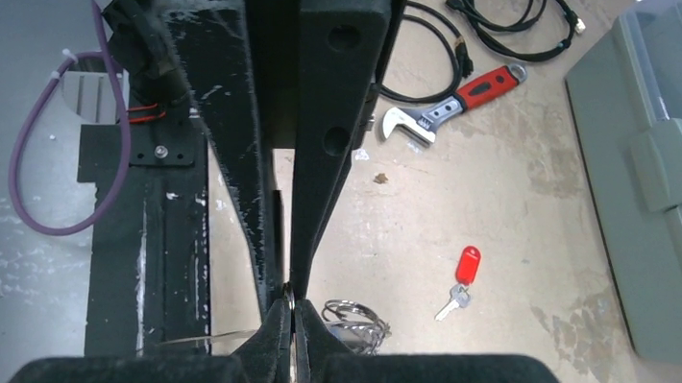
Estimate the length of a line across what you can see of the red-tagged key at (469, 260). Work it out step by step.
Physical size ≈ 4.7 cm
Edge pixels: (462, 283), (474, 246)
Apparent size = √((474 - 462)² + (283 - 246)²) = 39 px
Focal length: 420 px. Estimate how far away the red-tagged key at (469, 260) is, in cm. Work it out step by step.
Depth = focal length · physical size / apparent size = 420 · 4.7 / 39 = 50.6 cm
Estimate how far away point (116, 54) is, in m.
0.378
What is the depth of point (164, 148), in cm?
44.6
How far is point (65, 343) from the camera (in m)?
0.375
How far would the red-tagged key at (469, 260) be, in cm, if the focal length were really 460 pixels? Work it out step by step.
Depth = focal length · physical size / apparent size = 460 · 4.7 / 39 = 55.4 cm
